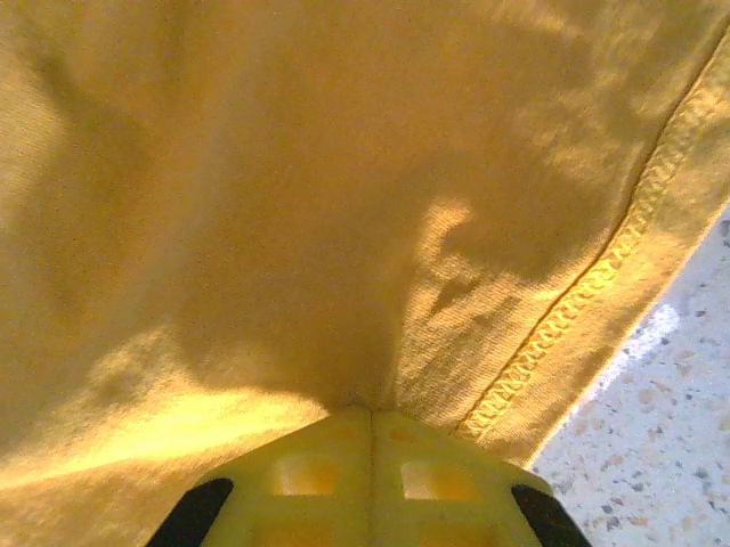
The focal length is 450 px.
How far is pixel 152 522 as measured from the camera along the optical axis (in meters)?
0.106

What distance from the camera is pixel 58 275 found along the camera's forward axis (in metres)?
0.091

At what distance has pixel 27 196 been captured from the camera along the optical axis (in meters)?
0.087

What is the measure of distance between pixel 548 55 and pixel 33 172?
0.108m

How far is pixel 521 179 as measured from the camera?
0.095 meters

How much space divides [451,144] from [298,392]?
6.3 centimetres

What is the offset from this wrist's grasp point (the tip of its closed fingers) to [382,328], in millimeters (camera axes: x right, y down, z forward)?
(3, -22, 3)

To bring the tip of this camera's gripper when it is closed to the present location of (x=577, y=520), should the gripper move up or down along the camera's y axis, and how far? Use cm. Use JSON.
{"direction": "down", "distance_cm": 2.3}

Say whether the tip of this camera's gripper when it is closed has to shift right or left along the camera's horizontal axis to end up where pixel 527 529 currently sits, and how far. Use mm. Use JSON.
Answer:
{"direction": "right", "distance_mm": 18}

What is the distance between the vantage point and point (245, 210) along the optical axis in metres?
0.093

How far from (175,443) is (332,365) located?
0.126 ft

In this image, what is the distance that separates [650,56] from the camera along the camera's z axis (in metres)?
0.093

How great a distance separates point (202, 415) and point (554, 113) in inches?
3.89

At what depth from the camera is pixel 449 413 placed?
3.94 inches

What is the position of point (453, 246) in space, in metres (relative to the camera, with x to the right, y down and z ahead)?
(0.019, -0.006, 0.096)

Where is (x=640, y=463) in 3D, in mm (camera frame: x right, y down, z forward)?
(63, 44, 100)

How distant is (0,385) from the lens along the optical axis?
0.302 ft

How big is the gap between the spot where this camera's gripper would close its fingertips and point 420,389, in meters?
0.015

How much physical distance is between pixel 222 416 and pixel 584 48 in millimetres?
110

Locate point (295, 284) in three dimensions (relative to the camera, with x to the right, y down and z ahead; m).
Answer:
(-0.015, 0.002, 0.094)

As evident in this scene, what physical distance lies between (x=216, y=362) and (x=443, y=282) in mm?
51

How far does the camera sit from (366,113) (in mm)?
95
